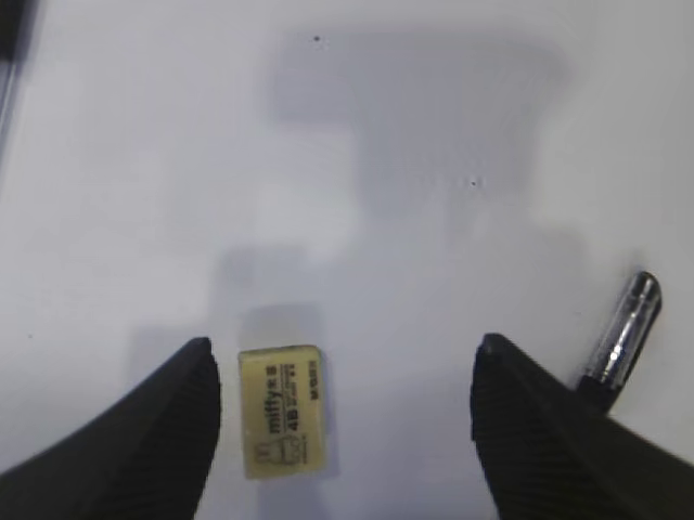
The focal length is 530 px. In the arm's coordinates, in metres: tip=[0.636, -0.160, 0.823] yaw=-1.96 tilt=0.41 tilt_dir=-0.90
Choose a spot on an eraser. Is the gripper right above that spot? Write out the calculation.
Eraser: pixel (282, 408)
Spot straight below the gripper: (315, 316)
Offset right in the image: about -0.012 m
Offset up in the image: about -0.022 m
Image right, in the arm's axes = (cos(yaw), sin(yaw)) = (cos(-1.96), sin(-1.96)) = (-0.379, -0.925)
Image up, in the arm's axes = (-sin(yaw), cos(yaw)) = (0.925, -0.379)
Move = offset right * image right + offset up * image up = -0.012 * (-0.379, -0.925) + (-0.022) * (0.925, -0.379) = (-0.016, 0.019) m
New position = tip + move = (0.636, -0.160) + (-0.016, 0.019) = (0.620, -0.141) m
Length of the move = sqrt((-0.016)^2 + 0.019^2) = 0.025 m
Lined up (within 0.02 m)? 0.025 >= 0.02, so no
